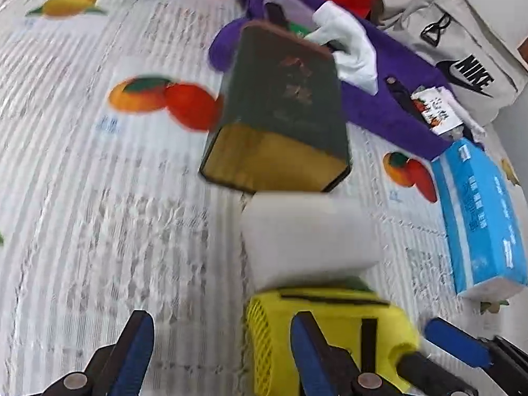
> Splitting the photo down the middle, which half would be safe to throw away if the part of the purple cloth at 378,113 is needed, left or right?
left
> Is there more horizontal room between the purple cloth at 378,113 and the left edge of the photo than between it and the right edge?
yes
